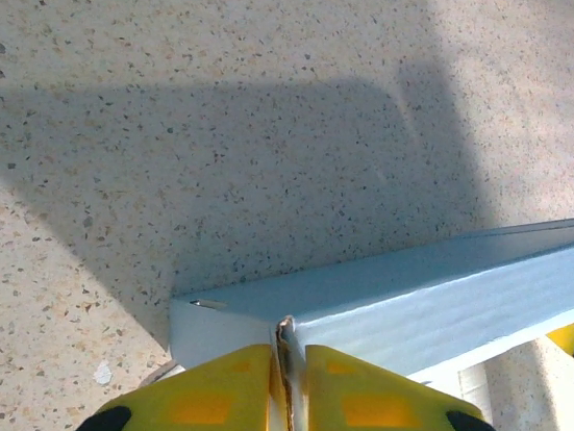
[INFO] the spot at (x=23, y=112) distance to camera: 178 mm.
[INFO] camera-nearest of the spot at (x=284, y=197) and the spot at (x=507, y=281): The spot at (x=507, y=281).
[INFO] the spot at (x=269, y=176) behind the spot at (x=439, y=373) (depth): 129 mm.
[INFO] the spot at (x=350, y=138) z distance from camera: 282 mm.
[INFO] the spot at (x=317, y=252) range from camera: 257 mm.
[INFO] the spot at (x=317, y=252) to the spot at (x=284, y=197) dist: 41 mm.
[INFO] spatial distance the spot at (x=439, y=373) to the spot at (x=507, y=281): 41 mm.
